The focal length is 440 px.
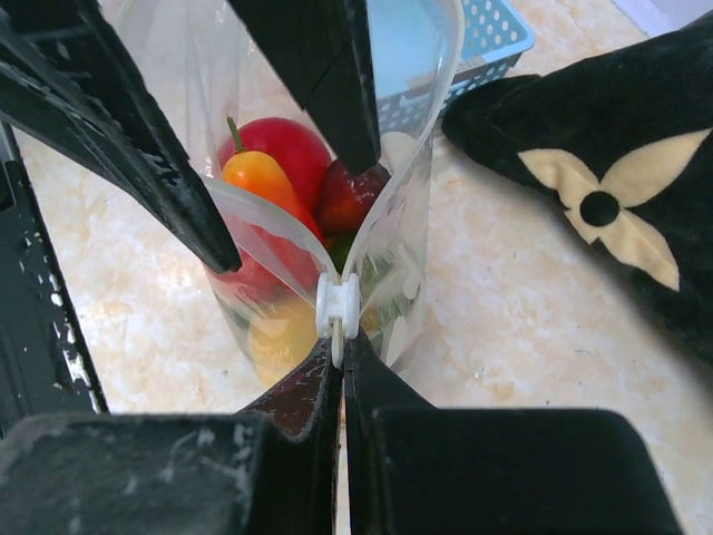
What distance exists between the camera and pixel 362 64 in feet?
0.32

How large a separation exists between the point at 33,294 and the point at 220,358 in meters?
0.16

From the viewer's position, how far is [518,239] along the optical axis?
411mm

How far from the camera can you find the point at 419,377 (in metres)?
0.35

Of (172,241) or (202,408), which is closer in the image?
(202,408)

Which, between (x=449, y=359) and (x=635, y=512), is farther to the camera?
(x=449, y=359)

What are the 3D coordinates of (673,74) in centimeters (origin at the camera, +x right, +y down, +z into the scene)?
(21.9, -13.6, 29.8)

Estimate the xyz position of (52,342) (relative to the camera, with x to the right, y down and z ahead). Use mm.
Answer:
(-234, 55, 333)

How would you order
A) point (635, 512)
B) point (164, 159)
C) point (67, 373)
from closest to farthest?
point (635, 512) < point (164, 159) < point (67, 373)

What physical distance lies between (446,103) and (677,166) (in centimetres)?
20.3

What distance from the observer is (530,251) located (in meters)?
0.41

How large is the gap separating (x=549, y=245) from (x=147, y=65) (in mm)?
431

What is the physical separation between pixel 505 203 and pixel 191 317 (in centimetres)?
30.6

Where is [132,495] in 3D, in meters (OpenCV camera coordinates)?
(-0.016, 0.016, 0.031)

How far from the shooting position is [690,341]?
33.8cm

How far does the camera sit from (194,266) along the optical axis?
369 mm

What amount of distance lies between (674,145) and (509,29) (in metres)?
0.20

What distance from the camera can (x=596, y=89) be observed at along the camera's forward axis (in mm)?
324

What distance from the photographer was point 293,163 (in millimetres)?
261

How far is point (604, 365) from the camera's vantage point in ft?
1.22

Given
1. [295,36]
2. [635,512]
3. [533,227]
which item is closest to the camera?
[635,512]

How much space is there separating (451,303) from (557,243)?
12.6cm

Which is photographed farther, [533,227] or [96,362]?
[533,227]
